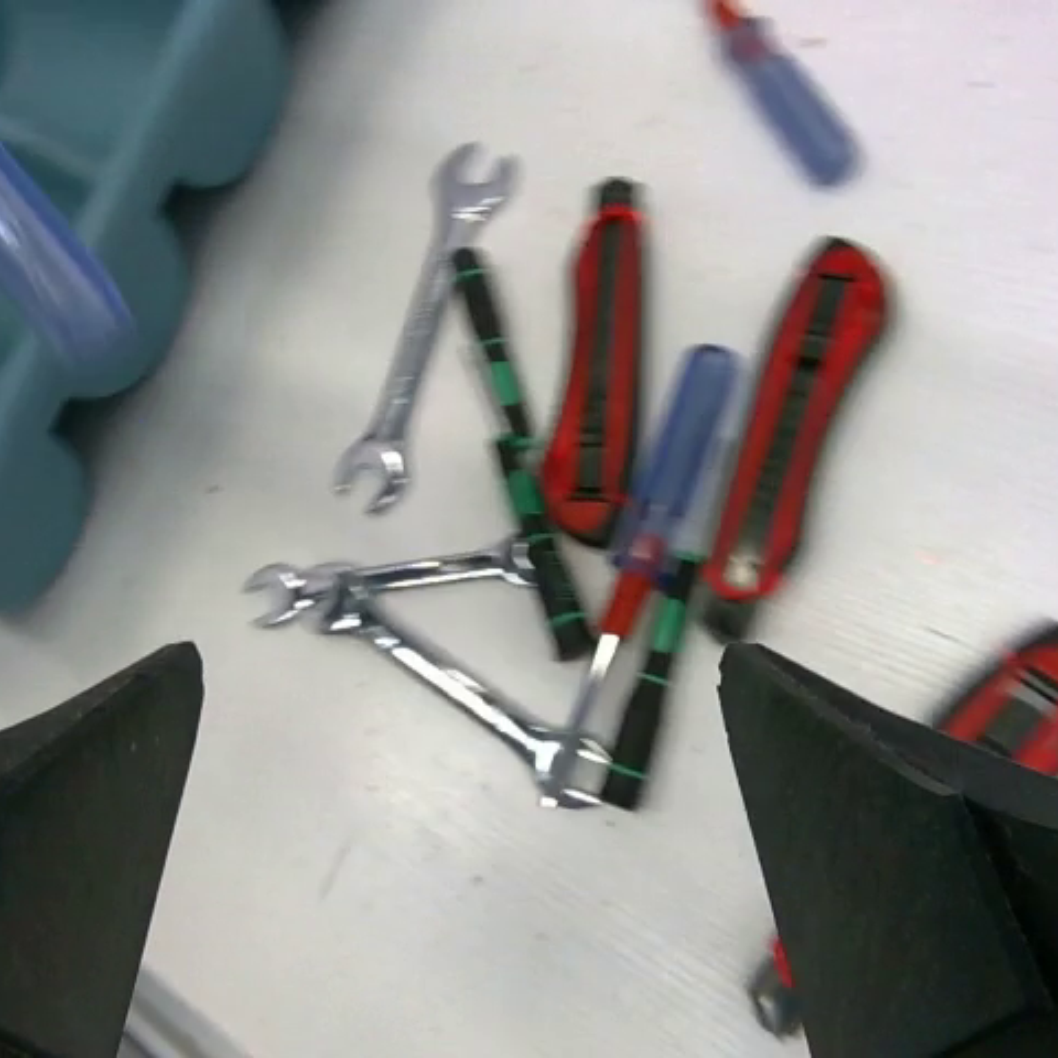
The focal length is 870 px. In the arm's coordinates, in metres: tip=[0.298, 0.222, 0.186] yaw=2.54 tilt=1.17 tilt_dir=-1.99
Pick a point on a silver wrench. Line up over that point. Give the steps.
Silver wrench: at (296, 589)
Going straight down, the gripper lands at: (656, 734)
Offset right in the picture ≈ -0.158 m
Offset up in the picture ≈ 0.070 m
Picture right, in the arm's axes = (cos(yaw), sin(yaw)) = (cos(2.54), sin(2.54)) = (-0.824, 0.566)
Picture up, in the arm's axes = (-sin(yaw), cos(yaw)) = (-0.566, -0.824)
Move = offset right · picture right + offset up · picture up = -0.158 · (-0.824, 0.566) + 0.070 · (-0.566, -0.824) = (0.091, -0.147) m
Target = tip + move = (0.298, 0.222) + (0.091, -0.147) = (0.389, 0.075) m
Distance to move = √(0.091² + (-0.147)²) = 0.173 m
Lined up already (within 0.02 m)? 0.173 ≥ 0.02, so no
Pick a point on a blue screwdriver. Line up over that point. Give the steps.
Blue screwdriver: at (805, 122)
Going straight down, the gripper lands at: (656, 734)
Offset right in the picture ≈ 0.078 m
Offset up in the picture ≈ 0.238 m
Picture right, in the arm's axes = (cos(yaw), sin(yaw)) = (cos(2.54), sin(2.54)) = (-0.824, 0.566)
Picture up, in the arm's axes = (-sin(yaw), cos(yaw)) = (-0.566, -0.824)
Move = offset right · picture right + offset up · picture up = 0.078 · (-0.824, 0.566) + 0.238 · (-0.566, -0.824) = (-0.199, -0.152) m
Target = tip + move = (0.298, 0.222) + (-0.199, -0.152) = (0.099, 0.070) m
Distance to move = √((-0.199)² + (-0.152)²) = 0.250 m
Lined up already (within 0.02 m)? 0.250 ≥ 0.02, so no
